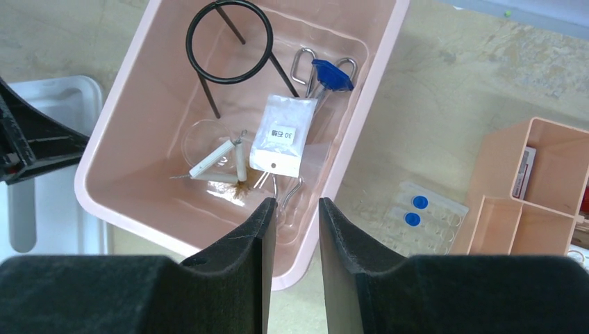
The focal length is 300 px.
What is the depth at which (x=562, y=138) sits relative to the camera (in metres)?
0.312

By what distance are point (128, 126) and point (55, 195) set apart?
0.758 ft

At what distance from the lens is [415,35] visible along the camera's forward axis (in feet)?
1.284

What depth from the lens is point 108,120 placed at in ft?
0.843

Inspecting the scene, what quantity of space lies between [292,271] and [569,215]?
26.6 cm

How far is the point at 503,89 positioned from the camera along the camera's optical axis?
37.9cm

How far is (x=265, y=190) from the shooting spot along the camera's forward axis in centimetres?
38.2

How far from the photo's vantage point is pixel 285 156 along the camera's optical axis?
0.332 meters

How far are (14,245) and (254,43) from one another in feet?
1.402

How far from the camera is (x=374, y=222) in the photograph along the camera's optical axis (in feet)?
1.244

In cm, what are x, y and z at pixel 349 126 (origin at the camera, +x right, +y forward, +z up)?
(4.0, 24.4, 3.6)

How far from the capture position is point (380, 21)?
28.5cm

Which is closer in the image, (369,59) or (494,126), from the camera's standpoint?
(369,59)

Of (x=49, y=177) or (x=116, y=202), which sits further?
(x=49, y=177)

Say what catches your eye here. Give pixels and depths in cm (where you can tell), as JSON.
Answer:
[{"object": "clear blister pack", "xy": [417, 212]}, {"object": "white packet", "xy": [283, 136], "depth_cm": 33.6}, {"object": "orange rack", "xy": [496, 174], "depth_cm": 31.9}, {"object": "pink plastic tub", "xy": [125, 139], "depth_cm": 28.2}, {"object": "black wire ring", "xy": [229, 42]}]

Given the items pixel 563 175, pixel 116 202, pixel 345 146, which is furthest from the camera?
pixel 563 175

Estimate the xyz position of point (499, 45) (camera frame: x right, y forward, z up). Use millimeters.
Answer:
(257, 384, 163)

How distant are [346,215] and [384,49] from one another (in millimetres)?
207
